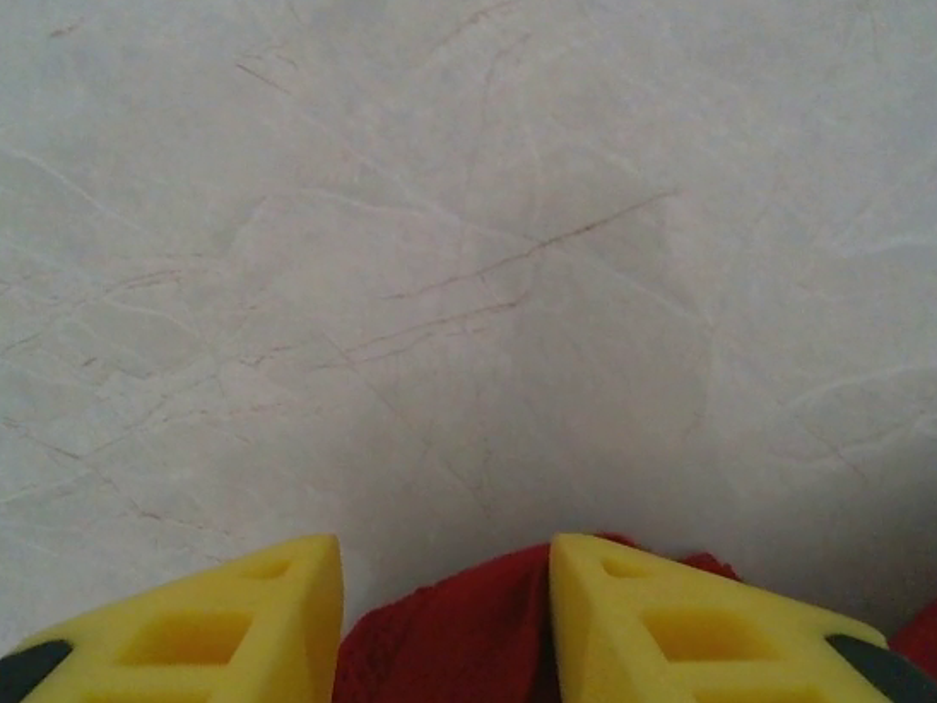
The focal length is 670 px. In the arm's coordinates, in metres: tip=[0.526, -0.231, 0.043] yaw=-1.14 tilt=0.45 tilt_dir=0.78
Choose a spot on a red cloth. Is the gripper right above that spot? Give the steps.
Red cloth: at (459, 650)
Spot straight below the gripper: (461, 528)
Offset right in the picture ≈ 0.001 m
Offset up in the picture ≈ -0.013 m
Picture right, in the arm's axes = (cos(yaw), sin(yaw)) = (cos(-1.14), sin(-1.14)) = (0.418, -0.909)
Picture up, in the arm's axes = (-sin(yaw), cos(yaw)) = (0.909, 0.418)
Move = offset right × picture right + offset up × picture up = 0.001 × (0.418, -0.909) + (-0.013) × (0.909, 0.418) = (-0.011, -0.006) m
New position = tip + move = (0.526, -0.231) + (-0.011, -0.006) = (0.515, -0.237) m
Distance to move = √((-0.011)² + (-0.006)²) = 0.013 m
Lined up (within 0.02 m)? 0.013 < 0.02, so yes
